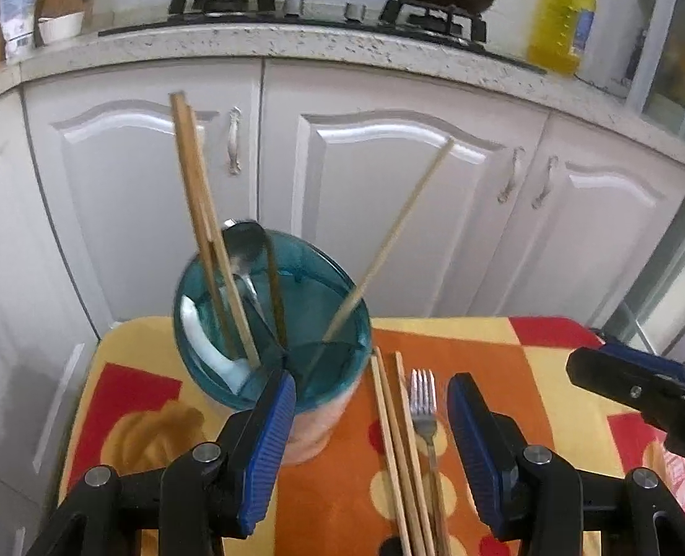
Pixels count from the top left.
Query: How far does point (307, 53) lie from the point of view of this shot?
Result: Maybe 17 in.
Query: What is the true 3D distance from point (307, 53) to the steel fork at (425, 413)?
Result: About 18 in apart.
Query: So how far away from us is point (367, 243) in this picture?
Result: Maybe 27 in.
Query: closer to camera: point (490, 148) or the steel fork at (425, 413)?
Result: the steel fork at (425, 413)
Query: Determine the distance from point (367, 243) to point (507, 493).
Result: They're about 25 in apart.
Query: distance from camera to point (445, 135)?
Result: Maybe 22 in.
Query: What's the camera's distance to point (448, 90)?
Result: Depth: 19 in.
